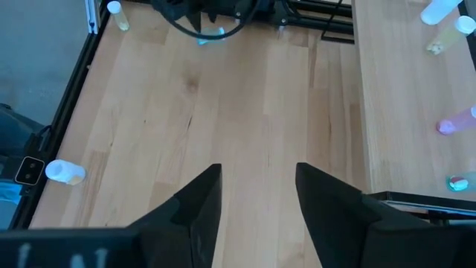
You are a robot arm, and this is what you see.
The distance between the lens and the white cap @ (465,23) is 34.6 cm.
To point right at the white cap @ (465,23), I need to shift 32.0 cm to the right and 8.1 cm up.
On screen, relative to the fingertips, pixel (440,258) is lower.
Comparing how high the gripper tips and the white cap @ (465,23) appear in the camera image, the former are lower.
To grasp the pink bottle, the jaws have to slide right.
